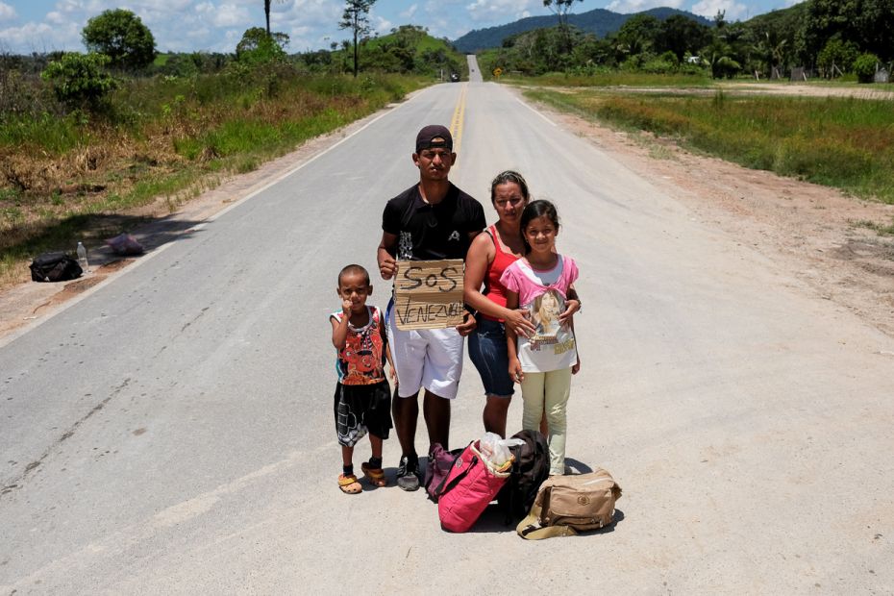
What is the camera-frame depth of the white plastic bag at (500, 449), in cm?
377.5
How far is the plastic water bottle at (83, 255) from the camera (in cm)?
911.7
